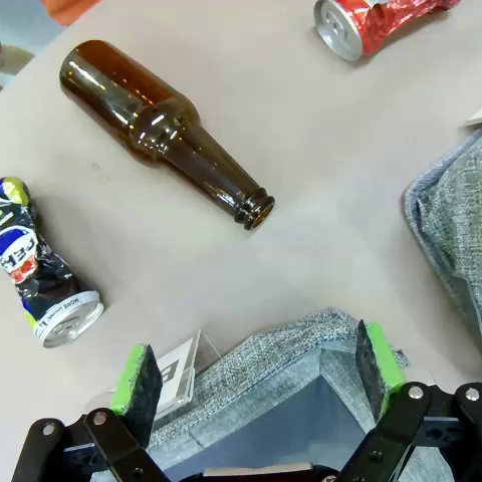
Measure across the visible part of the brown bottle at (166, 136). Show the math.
Actual size ~ 4.6 cm
Edges: (150, 160), (191, 103)
Size in the image = sqrt((191 - 150)**2 + (160 - 103)**2) = 70 px
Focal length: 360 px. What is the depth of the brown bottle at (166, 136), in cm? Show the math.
Distance = focal length * actual size / size in the image = 360 * 4.6 / 70 = 23.7 cm
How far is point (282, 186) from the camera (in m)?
0.247
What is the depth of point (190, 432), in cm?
22.9
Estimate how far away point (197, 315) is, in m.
0.247
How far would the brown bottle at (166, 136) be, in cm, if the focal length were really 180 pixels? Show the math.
Distance = focal length * actual size / size in the image = 180 * 4.6 / 70 = 11.8 cm
